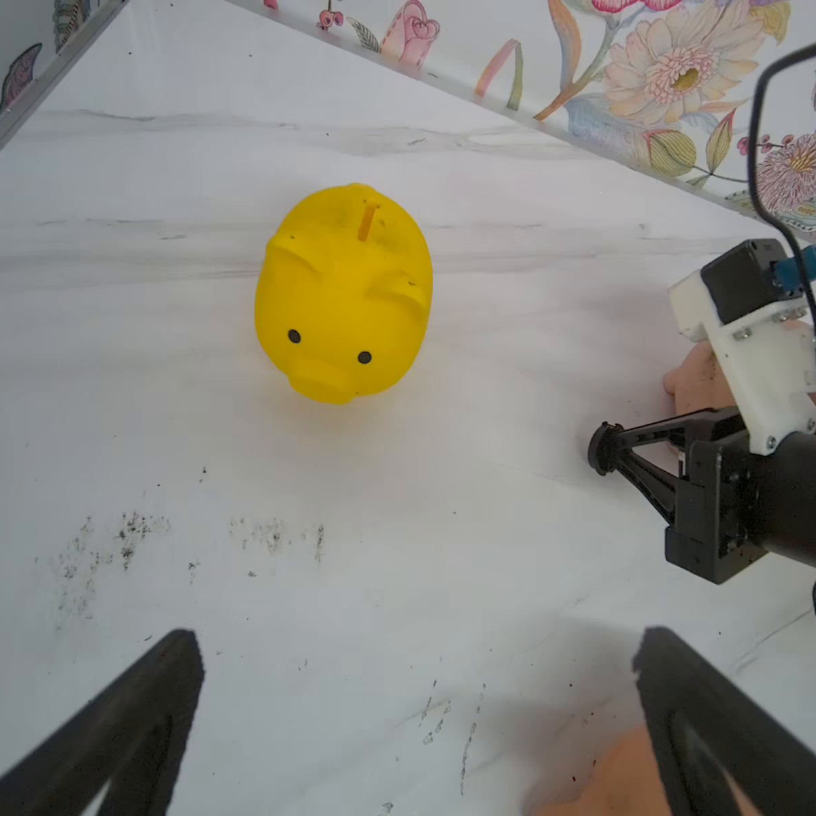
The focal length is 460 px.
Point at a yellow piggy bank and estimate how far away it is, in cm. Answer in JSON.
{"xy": [343, 293], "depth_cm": 21.9}
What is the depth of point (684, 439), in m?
0.245
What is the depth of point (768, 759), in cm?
6.4
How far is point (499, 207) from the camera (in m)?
0.407
